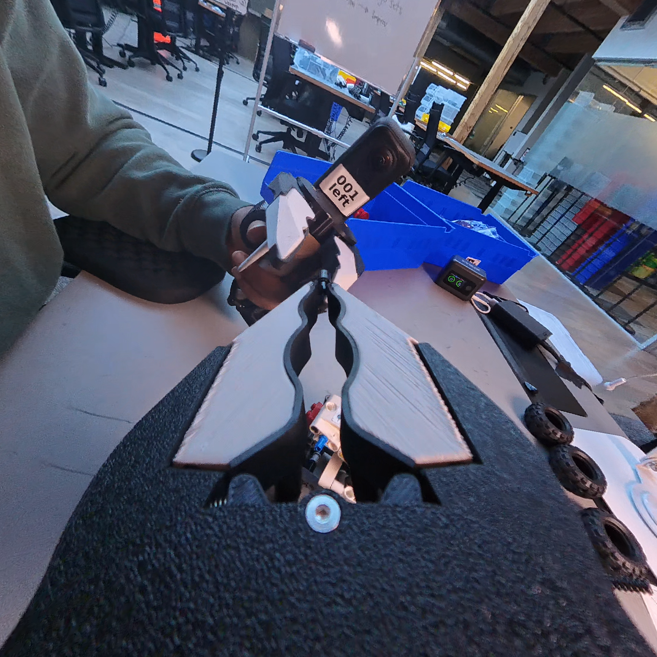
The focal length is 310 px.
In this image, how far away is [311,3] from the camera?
1.770 m

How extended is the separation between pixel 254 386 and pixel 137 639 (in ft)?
0.158

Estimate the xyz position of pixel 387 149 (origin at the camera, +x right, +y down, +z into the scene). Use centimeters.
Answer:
(4.7, -14.3, 23.8)

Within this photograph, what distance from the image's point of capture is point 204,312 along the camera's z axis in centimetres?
32.6

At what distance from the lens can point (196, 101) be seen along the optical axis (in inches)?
130.95

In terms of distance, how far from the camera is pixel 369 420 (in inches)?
2.89

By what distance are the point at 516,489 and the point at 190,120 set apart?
3.695 m

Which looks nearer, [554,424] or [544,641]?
[544,641]

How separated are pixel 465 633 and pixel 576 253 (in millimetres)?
5673

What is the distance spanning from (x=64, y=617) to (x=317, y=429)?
0.532ft

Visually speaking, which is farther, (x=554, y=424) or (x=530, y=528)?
(x=554, y=424)

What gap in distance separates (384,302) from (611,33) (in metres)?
6.847

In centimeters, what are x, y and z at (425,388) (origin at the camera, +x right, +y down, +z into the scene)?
(2.6, 1.6, 8.2)

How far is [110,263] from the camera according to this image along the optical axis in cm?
30.0

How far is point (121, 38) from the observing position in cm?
364.6

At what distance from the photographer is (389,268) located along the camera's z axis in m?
0.568

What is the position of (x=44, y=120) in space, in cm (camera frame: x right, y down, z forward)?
(-26.5, -19.5, 27.6)

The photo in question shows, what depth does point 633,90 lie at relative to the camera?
13.179ft

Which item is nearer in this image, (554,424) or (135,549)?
(135,549)

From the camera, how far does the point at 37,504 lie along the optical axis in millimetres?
177

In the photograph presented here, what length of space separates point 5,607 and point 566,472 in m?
0.455
